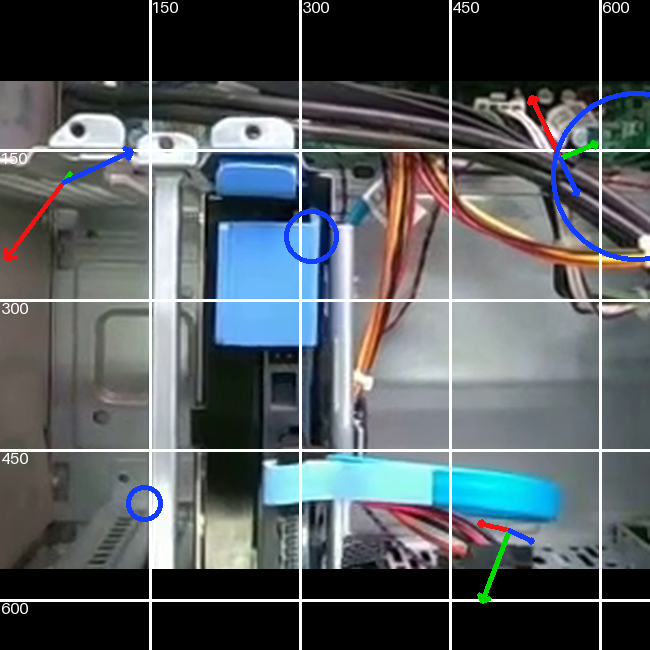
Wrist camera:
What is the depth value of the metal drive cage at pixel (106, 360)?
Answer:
roughly 33.3 centimeters
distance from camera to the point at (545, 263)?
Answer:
roughly 34.2 centimeters
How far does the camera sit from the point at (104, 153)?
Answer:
roughly 18.1 centimeters
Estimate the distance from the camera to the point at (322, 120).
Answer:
roughly 24.8 centimeters
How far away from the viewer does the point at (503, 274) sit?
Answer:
roughly 34.1 centimeters
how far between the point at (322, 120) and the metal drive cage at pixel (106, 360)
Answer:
roughly 13.8 centimeters
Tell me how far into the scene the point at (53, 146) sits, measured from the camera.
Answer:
roughly 17.7 centimeters
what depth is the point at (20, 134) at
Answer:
roughly 27.1 centimeters
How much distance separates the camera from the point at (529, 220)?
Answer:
roughly 33.8 centimeters
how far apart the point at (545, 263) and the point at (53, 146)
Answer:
roughly 22.0 centimeters
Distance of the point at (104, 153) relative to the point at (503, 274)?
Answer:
roughly 20.0 centimeters
